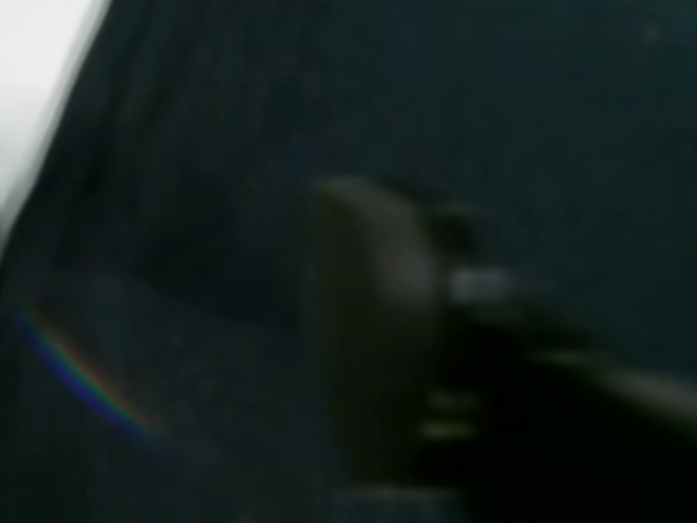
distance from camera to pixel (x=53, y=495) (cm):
16.4
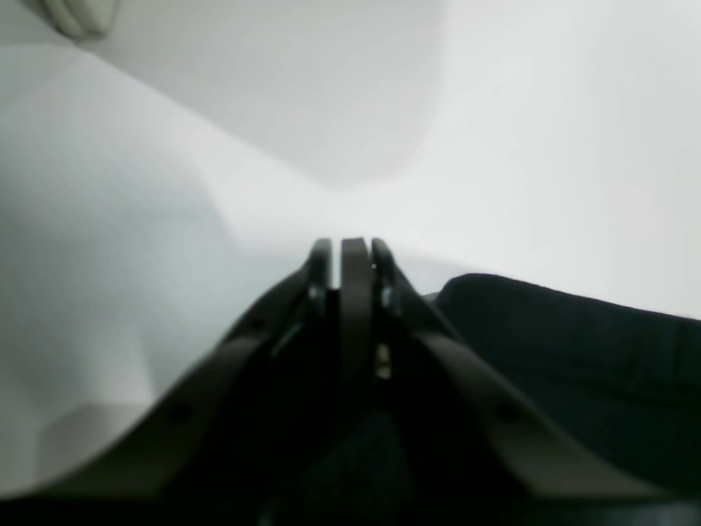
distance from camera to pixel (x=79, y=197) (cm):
19.0
